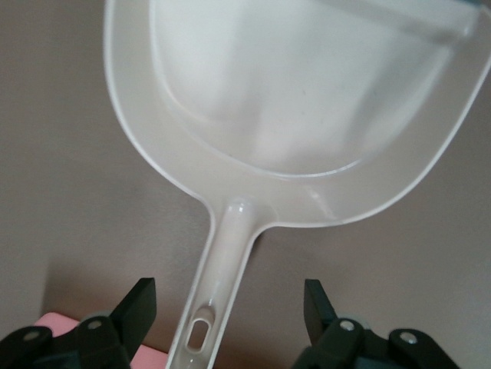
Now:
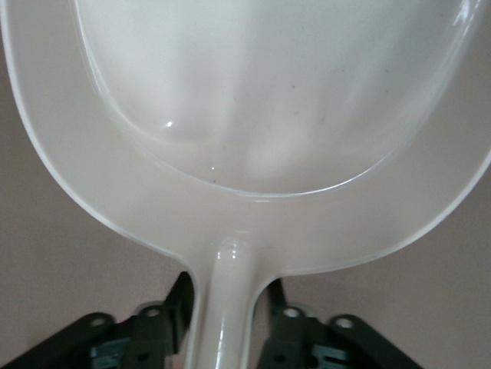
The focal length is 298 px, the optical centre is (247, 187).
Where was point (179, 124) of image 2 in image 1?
[211, 106]
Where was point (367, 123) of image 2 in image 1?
[354, 131]
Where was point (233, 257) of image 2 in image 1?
[240, 211]
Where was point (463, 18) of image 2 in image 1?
[435, 66]
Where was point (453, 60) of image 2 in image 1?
[424, 95]
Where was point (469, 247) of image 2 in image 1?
[416, 240]
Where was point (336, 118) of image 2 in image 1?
[332, 123]
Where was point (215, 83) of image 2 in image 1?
[246, 80]
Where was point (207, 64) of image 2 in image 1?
[242, 65]
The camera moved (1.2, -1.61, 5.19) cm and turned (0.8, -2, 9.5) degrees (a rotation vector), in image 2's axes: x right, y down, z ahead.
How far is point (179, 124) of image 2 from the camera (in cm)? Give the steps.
Same point in image 1: (211, 106)
Lens distortion: small
Without the rotation = (211, 106) rotated by (-0.8, 2, -9.5) degrees = (209, 117)
Shift in x = 209 - 179 = 30 px
Pixels from centre = 209 - 247 = -38 px
Depth = (focal length · move right - pixels from centre · move ahead) / shift = (298 · 1.2 - (-38) · 5.19) / 30 = (357.6 - (-197.22)) / 30 = 554.82 / 30 = 18.5 cm
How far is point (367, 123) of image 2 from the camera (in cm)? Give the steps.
Same point in image 1: (354, 131)
Lens distortion: small
Without the rotation = (354, 131) rotated by (-0.8, 2, -9.5) degrees = (355, 117)
Shift in x = 355 - 367 = -12 px
Pixels from centre = 355 - 247 = 108 px
Depth = (focal length · move right - pixels from centre · move ahead) / shift = (298 · 1.2 - 108 · 5.19) / (-12) = (357.6 - 560.52) / (-12) = -202.92 / (-12) = 16.9 cm
